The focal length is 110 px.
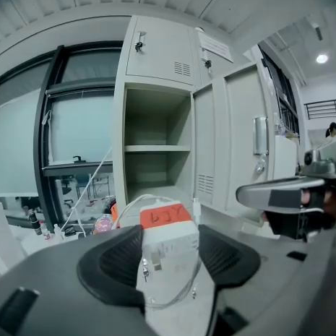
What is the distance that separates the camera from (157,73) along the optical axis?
0.322 m

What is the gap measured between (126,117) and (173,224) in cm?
76.1

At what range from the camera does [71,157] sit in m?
0.878

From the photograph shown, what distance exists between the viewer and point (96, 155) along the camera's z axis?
95.1cm

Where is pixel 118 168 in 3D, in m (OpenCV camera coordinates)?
(-0.150, 0.002, 0.317)

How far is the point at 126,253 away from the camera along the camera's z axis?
0.062 metres

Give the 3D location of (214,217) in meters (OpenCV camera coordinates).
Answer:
(0.191, 0.206, 0.404)

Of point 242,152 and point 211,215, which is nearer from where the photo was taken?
point 242,152

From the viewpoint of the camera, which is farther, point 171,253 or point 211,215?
point 211,215

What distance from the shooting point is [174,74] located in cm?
34.0

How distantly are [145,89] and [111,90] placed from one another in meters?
0.926

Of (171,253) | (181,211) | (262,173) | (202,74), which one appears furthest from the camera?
(202,74)

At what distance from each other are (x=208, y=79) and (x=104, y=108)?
992 mm

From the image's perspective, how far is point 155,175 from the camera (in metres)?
0.771

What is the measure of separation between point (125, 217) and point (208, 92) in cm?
50.6

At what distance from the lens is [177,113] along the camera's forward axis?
55.9 centimetres

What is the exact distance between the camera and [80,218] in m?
1.100
